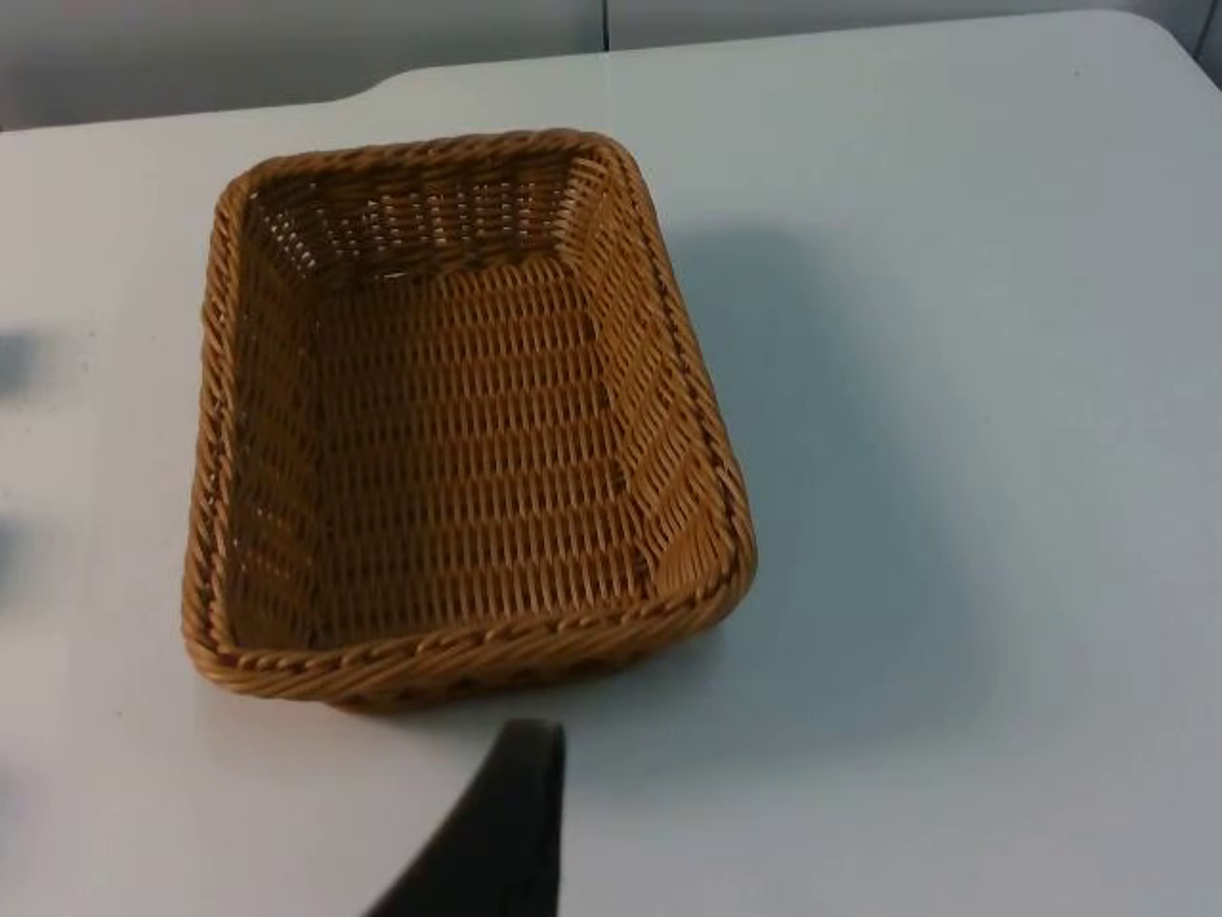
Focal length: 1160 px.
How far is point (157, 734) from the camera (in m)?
0.44
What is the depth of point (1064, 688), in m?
0.44
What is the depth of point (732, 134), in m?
0.69
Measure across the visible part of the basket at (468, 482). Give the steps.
Actual size ~ 19.8 cm
Opposite edges: (199, 446), (712, 392)
Size in the image = sqrt((712 - 199)**2 + (446 - 392)**2) = 516 px
